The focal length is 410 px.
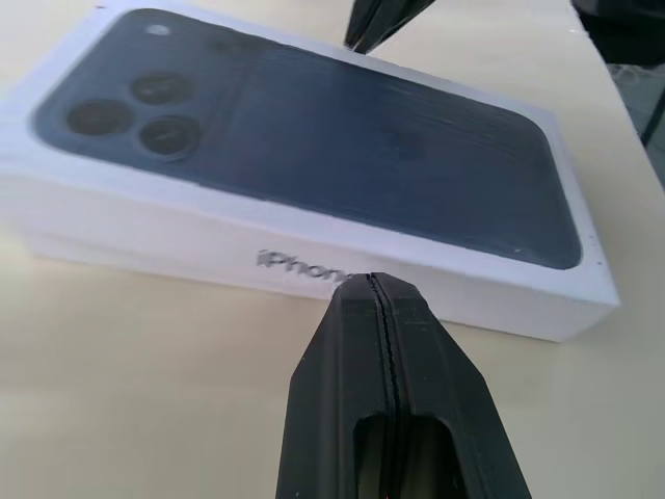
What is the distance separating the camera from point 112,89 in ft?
0.392

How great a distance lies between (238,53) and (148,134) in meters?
0.051

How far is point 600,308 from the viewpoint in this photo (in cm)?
11.9

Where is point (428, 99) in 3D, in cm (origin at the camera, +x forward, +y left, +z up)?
(14.9, -3.5, 5.5)

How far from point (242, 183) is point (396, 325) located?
0.060 m

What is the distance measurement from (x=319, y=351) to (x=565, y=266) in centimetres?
8.8

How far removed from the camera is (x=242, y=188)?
10.7 centimetres

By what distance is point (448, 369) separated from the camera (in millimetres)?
64

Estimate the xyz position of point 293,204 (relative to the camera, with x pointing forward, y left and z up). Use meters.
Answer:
(0.107, 0.010, 0.012)

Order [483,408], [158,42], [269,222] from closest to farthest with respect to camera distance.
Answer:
[483,408], [269,222], [158,42]

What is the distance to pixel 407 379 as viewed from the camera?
0.061 meters

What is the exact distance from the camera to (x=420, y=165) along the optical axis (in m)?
0.126

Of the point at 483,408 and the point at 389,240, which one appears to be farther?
the point at 389,240

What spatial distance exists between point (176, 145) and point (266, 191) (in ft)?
0.098

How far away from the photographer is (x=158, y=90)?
0.406 ft

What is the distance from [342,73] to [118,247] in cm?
9.6

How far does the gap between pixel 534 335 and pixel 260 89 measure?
0.402 ft

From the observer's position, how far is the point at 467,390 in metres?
0.062

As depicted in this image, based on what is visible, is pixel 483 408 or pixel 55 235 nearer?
pixel 483 408

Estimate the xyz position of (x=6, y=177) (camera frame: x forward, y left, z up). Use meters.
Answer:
(0.101, 0.081, 0.018)

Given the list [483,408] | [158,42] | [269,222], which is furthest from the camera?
[158,42]

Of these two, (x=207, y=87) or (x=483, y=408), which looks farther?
(x=207, y=87)

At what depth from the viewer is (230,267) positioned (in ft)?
0.398
